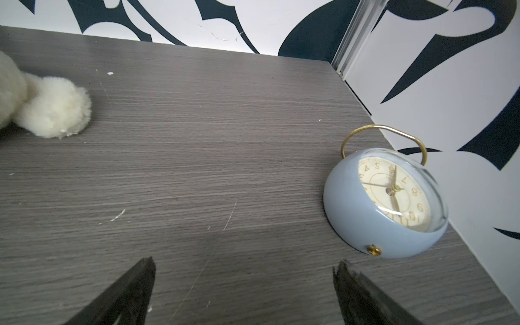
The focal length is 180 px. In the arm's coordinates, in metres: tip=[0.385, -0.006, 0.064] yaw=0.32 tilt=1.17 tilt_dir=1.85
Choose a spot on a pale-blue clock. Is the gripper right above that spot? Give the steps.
Pale-blue clock: pixel (394, 194)
Where the gripper would land: (243, 286)
Gap right in the picture ≈ 0.118 m
Gap up in the picture ≈ 0.056 m
Picture right, in the arm's axes = (cos(yaw), sin(yaw)) = (cos(0.32), sin(0.32)) = (0.949, 0.315)
Picture up, in the arm's axes = (-sin(yaw), cos(yaw)) = (-0.315, 0.949)
Move = gap right × picture right + gap up × picture up = 0.118 × (0.949, 0.315) + 0.056 × (-0.315, 0.949) = (0.094, 0.090) m
Target = tip + move = (0.385, -0.006) + (0.094, 0.090) = (0.479, 0.084) m
Distance to move = √(0.094² + 0.090²) = 0.130 m
Lined up (within 0.02 m)? 0.130 ≥ 0.02, so no
